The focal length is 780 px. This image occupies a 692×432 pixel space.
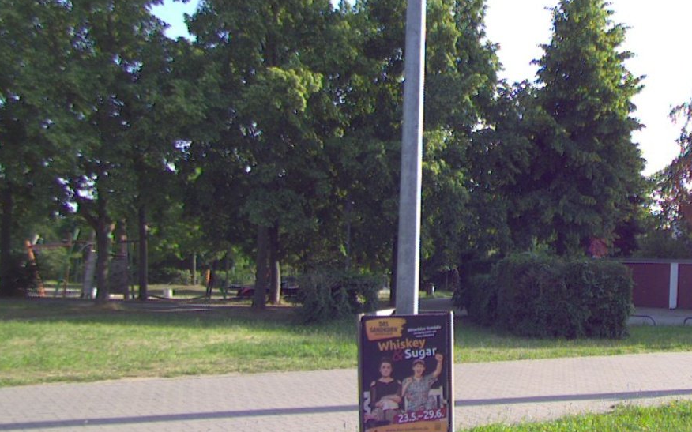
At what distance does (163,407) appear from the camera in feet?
25.9

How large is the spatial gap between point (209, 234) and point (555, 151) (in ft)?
51.2

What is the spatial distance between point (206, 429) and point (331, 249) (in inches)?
1191

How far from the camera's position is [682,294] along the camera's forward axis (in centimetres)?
3559

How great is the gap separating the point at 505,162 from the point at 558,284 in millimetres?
7048

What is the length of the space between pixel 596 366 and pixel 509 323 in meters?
7.16

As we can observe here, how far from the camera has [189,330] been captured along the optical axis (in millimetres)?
17100

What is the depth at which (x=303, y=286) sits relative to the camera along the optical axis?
19.8 metres

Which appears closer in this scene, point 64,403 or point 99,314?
point 64,403

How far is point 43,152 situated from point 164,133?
10.7ft

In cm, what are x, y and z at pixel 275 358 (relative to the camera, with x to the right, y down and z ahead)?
(-99, 200, 1157)

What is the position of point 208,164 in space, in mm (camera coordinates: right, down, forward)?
(-4130, -1472, 25632)

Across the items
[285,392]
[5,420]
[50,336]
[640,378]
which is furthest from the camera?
[50,336]

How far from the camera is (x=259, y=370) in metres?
10.8

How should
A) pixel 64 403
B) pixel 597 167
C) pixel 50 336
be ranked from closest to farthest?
1. pixel 64 403
2. pixel 50 336
3. pixel 597 167

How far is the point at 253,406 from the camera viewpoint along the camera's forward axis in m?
8.07

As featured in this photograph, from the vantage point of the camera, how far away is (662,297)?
36088 mm

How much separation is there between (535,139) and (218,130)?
36.0 feet

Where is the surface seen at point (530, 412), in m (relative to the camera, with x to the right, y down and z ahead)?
(1.93, 1.98, 7.92)

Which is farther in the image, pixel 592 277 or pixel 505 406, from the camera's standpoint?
pixel 592 277

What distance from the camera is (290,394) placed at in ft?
28.9

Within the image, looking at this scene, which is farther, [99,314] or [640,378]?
[99,314]

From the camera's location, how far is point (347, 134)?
2452 cm
